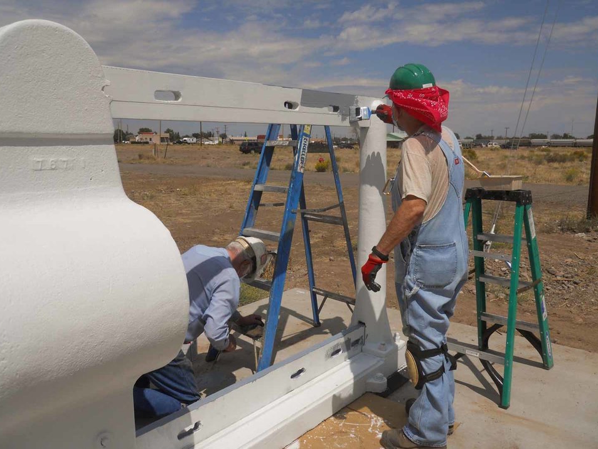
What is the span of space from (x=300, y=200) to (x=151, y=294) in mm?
3205

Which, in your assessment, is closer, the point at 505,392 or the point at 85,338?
the point at 85,338

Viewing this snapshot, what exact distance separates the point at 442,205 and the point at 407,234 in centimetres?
27

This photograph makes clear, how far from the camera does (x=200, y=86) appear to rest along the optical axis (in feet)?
7.74

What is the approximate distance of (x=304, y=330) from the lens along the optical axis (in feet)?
15.7

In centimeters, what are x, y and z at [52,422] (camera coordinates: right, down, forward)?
(-78, 63, 158)

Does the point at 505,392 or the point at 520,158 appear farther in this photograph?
the point at 520,158

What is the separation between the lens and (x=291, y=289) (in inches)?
236

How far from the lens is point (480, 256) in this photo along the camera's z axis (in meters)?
3.88

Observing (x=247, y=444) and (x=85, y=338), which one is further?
(x=247, y=444)

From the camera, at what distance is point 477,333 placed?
4.32 meters

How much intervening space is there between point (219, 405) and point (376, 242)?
1.58m

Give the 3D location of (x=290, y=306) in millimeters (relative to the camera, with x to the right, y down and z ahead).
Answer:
(-95, 883, 5410)

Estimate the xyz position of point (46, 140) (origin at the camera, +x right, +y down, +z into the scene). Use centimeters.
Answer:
(-80, -27, 159)

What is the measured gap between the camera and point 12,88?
58.0 inches

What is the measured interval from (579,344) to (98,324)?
4.47m

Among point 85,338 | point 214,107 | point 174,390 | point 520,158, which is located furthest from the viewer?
point 520,158

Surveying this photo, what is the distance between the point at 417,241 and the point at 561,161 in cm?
3870

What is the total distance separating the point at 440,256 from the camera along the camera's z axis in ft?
9.07

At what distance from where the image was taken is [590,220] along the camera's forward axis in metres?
9.54

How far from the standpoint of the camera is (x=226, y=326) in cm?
334

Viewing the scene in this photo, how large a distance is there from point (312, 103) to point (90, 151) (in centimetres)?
170

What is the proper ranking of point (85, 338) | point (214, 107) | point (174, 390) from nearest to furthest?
point (85, 338), point (214, 107), point (174, 390)
